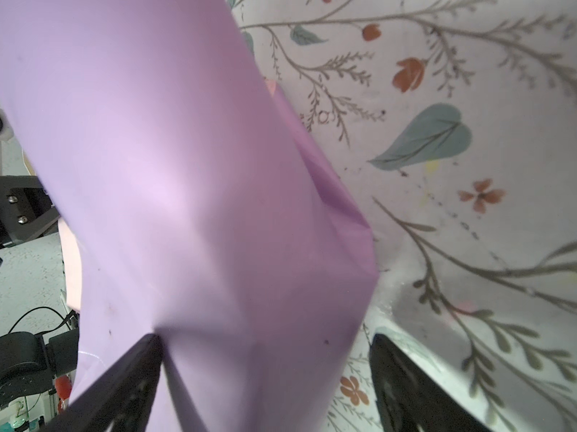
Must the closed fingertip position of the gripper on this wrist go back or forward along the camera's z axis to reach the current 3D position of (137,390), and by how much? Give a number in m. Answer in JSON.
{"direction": "back", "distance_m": 0.020}

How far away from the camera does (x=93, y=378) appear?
0.136m

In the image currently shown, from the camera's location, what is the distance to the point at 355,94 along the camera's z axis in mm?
110

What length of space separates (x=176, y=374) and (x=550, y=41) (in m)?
0.159

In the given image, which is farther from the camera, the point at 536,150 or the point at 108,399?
the point at 536,150

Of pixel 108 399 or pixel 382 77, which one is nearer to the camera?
pixel 108 399

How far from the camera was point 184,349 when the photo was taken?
87 millimetres

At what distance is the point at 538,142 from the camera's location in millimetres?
81

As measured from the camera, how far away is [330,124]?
0.119 m

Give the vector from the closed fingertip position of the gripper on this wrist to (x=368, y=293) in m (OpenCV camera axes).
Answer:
(0.046, -0.015, 0.020)

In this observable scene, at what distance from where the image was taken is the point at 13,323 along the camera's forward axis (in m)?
0.552

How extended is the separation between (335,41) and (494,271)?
10.8 cm

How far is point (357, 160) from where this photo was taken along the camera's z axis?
0.113 meters

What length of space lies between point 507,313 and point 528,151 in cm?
5.0

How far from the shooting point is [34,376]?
1.072 feet

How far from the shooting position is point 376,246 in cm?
11.3

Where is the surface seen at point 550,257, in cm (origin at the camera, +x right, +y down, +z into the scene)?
(8.0, 1.2, 8.2)

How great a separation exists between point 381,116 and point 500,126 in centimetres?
3.8

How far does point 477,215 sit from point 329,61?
0.284 feet

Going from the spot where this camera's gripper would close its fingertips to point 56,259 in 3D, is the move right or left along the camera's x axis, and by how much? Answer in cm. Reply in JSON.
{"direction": "left", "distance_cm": 60.1}

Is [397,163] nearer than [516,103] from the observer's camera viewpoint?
No

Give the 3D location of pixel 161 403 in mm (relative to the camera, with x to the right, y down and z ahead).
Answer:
(-51, 70, 93)

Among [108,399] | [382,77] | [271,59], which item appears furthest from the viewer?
[271,59]

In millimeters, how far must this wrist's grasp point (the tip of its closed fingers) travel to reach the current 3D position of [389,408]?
46

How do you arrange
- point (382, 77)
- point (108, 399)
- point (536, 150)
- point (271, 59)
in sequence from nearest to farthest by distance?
point (108, 399) < point (536, 150) < point (382, 77) < point (271, 59)

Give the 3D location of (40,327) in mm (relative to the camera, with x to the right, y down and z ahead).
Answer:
(-659, 277, 590)
